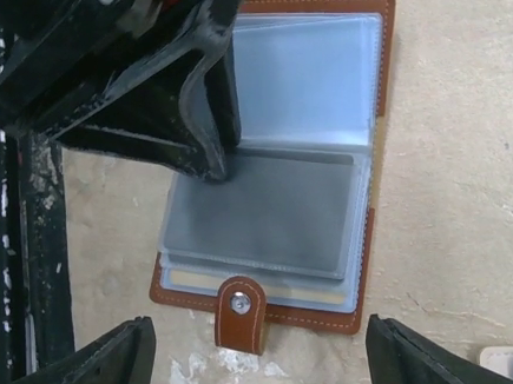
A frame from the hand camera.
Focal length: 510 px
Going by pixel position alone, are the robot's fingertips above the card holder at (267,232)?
No.
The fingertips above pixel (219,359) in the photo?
Yes.
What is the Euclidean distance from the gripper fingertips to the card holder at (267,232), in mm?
About 89 millimetres straight-line.
